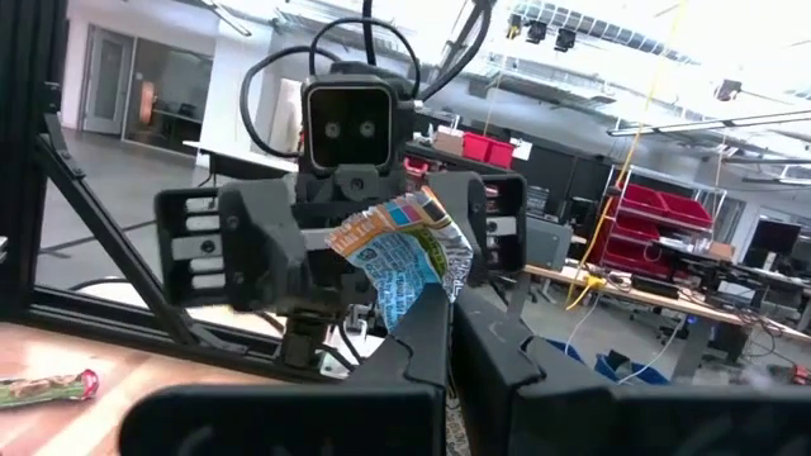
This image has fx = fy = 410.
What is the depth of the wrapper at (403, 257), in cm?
11.5
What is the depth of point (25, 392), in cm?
38.8
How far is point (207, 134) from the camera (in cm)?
495.0
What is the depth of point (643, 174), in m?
4.561
